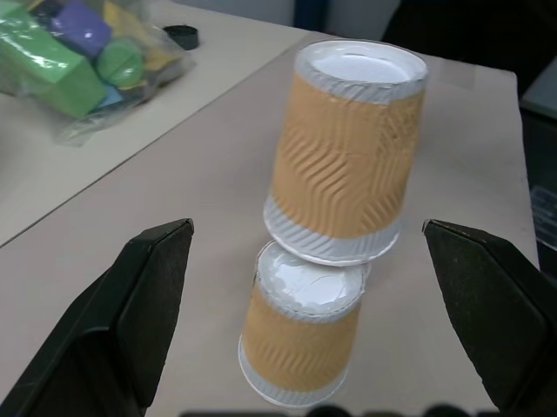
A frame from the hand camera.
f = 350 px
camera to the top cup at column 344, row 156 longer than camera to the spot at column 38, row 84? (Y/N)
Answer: N.
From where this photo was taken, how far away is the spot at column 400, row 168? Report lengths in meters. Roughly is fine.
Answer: 0.13 m.
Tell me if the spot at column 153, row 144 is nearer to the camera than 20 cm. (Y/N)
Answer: N.
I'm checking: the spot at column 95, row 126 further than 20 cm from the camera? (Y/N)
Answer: Y.
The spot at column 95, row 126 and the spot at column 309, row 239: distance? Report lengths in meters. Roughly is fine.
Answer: 0.33 m.
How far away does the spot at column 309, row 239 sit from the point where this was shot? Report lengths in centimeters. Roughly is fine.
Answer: 14 cm.
